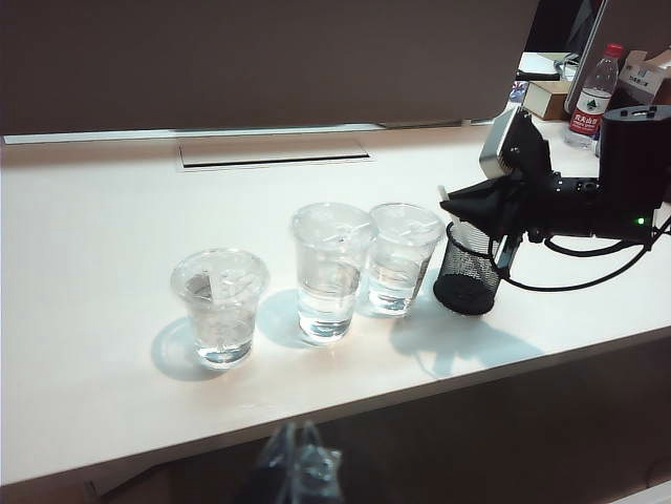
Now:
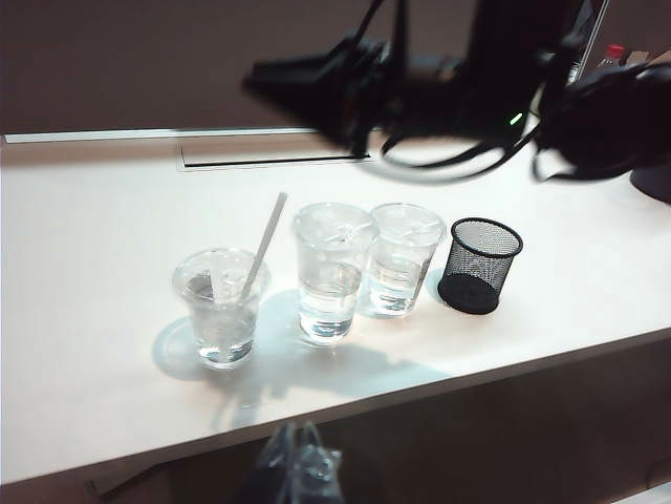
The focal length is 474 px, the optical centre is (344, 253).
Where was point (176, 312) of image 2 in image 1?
[175, 312]
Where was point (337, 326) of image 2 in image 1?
[336, 325]
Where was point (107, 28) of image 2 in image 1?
[106, 29]
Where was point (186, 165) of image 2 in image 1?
[185, 165]
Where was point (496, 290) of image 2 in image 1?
[491, 290]
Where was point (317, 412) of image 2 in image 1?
[316, 411]
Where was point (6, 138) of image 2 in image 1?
[5, 139]
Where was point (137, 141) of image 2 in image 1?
[136, 141]
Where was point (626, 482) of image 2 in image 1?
[625, 481]
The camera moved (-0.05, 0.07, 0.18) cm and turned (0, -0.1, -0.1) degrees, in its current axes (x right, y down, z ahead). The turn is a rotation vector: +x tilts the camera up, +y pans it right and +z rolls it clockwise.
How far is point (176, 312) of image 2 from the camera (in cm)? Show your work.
Same point in image 1: (175, 312)
Lens distortion: small
Corrected for the turn = (175, 312) rotated by (0, 0.1, 0.1) degrees = (176, 312)
Shift in x = 176 − 176 = 0 px, too small to triangulate
Estimated depth ≈ 58.4 cm
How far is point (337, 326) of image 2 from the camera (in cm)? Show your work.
Same point in image 1: (336, 325)
Lens distortion: small
Corrected for the turn = (336, 325) rotated by (0, 0.1, 0.1) degrees = (337, 325)
Shift in y = 325 − 326 = -1 px, too small to triangulate
Estimated depth ≈ 55.4 cm
